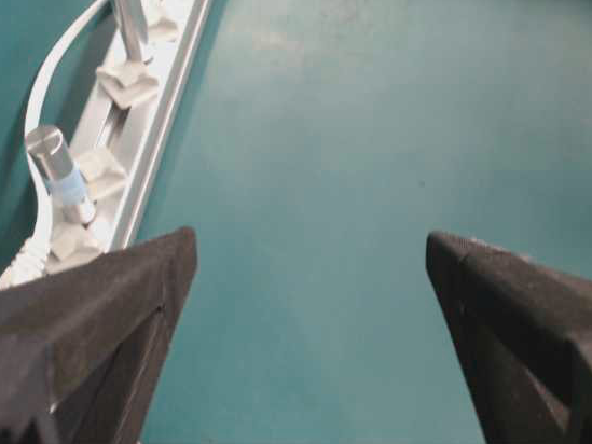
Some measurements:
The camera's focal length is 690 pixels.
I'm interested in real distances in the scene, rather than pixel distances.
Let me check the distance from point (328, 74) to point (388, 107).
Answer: 0.03 m.
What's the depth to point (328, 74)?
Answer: 0.34 m.
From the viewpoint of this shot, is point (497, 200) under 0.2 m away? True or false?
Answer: False.
